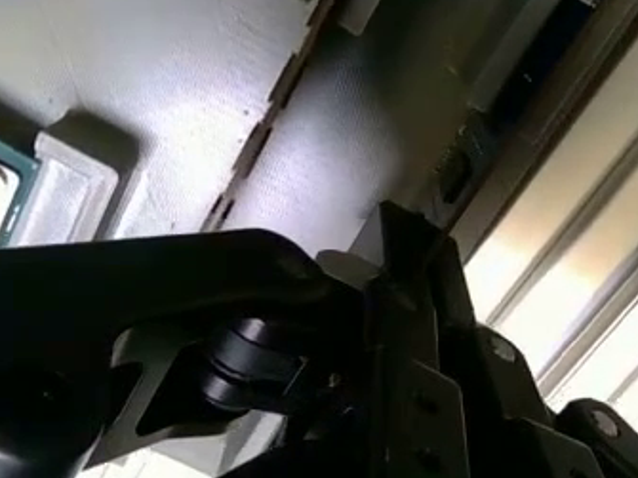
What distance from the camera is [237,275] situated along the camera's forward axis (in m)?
0.10

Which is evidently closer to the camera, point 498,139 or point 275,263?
point 275,263

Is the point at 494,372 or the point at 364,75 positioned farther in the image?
the point at 364,75

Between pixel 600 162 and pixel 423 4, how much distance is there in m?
0.05

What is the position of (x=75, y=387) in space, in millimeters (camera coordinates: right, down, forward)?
(-25, 15, 78)

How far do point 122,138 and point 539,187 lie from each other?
0.09 m

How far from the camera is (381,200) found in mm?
163

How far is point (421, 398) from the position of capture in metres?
0.09

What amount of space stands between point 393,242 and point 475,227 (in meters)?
0.03

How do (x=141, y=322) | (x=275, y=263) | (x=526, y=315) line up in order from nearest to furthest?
(x=141, y=322) → (x=275, y=263) → (x=526, y=315)

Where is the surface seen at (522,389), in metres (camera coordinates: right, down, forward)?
(0.031, 0.023, 0.111)

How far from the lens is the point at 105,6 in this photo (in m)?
0.15

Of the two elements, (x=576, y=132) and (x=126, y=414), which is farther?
(x=576, y=132)

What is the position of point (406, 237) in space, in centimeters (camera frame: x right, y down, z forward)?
(1.7, 0.0, 14.4)

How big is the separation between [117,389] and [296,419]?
2.7 centimetres

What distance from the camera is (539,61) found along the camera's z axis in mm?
132

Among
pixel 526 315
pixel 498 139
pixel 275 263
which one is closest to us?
pixel 275 263

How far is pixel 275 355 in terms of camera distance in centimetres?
10.8

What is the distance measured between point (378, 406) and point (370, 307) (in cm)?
2.7

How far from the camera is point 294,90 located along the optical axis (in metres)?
0.15

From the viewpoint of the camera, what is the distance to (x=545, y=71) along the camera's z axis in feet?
0.43

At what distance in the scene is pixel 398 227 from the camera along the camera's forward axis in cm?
14.8
